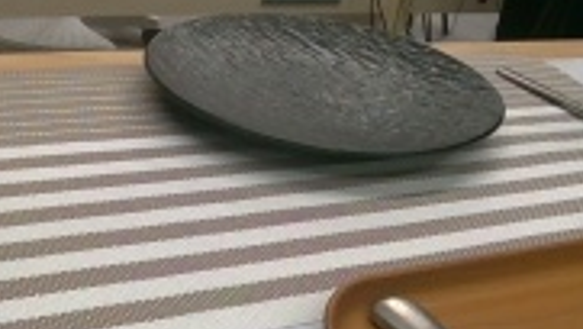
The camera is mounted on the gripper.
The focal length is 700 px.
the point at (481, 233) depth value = 324 mm
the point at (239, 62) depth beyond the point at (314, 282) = 168 mm
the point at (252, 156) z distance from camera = 355 mm
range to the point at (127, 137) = 351 mm
